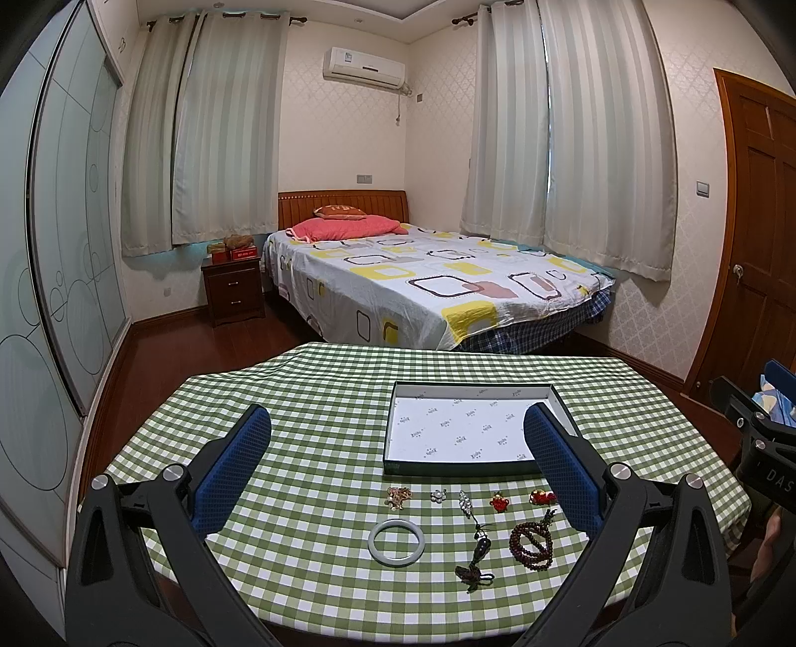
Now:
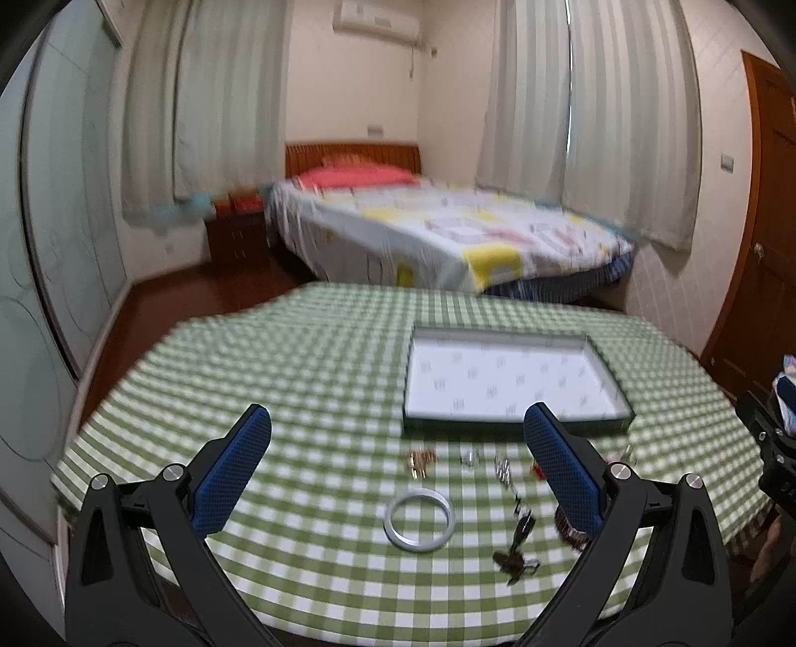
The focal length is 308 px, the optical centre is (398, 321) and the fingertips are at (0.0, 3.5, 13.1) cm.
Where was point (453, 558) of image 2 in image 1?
[423, 571]
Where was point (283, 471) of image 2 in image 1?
[287, 504]
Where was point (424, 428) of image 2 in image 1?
[401, 470]
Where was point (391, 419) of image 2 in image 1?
[375, 463]
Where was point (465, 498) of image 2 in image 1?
[434, 526]
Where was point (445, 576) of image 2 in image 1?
[416, 584]
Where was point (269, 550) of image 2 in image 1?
[277, 565]
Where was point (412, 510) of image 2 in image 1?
[390, 535]
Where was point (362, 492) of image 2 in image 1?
[351, 521]
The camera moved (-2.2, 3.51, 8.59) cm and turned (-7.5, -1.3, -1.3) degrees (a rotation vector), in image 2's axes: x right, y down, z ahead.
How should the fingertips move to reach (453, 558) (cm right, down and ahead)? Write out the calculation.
Same point in image 1: (423, 571)
Lens distortion: too large to triangulate
Estimated depth ≈ 21.6 cm
Right of the camera ≈ 5.1 cm
Down from the camera ≈ 21.8 cm
From the fingertips = (right, down, depth) - fingertips = (5.1, 21.8, 21.6) - (0.0, 3.5, 13.1) = (5.1, 18.3, 8.5) cm
Is that point where the fingertips would close? no
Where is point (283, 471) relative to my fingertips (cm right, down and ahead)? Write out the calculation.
Same point in image 1: (287, 504)
Lens distortion: too large to triangulate
Estimated depth ≈ 29.3 cm
Right of the camera ≈ -12.7 cm
Down from the camera ≈ 16.6 cm
From the fingertips = (right, down, depth) - fingertips = (-12.7, 16.6, 29.3) - (0.0, 3.5, 13.1) = (-12.7, 13.1, 16.2) cm
Is that point where the fingertips would close? no
